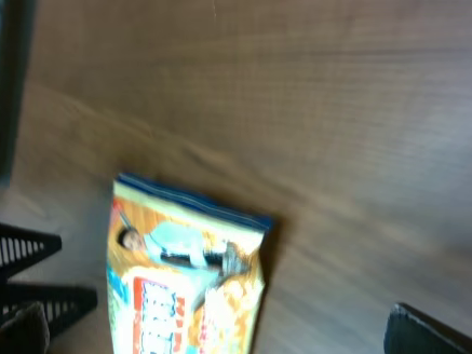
- hand lateral shift for the package at (185, 274): Left: 2.1 cm
- TCP to the package at (185, 274) along tool axis: 13.2 cm
